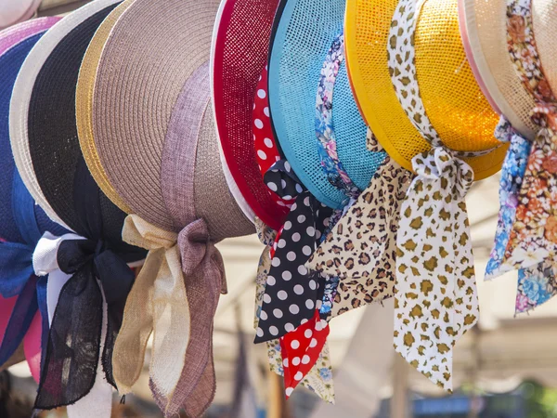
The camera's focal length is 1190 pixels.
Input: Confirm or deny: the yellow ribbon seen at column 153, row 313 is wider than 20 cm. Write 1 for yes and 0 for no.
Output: 0
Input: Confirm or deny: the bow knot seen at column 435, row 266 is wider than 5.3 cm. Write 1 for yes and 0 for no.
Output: 1
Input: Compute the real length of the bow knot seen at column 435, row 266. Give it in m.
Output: approximately 0.246 m
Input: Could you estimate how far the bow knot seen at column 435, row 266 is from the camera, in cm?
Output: approximately 125.7 cm
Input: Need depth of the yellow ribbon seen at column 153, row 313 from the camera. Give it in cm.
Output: approximately 153.2 cm
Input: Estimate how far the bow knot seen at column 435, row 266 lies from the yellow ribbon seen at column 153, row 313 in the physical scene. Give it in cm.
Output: approximately 43.4 cm
